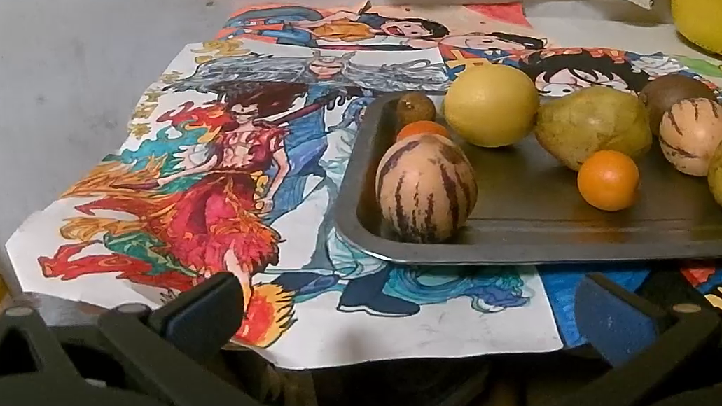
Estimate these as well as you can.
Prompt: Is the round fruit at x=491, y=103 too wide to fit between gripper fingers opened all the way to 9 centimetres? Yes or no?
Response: No

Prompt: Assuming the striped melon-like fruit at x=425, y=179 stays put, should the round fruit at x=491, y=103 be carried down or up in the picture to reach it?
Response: Down

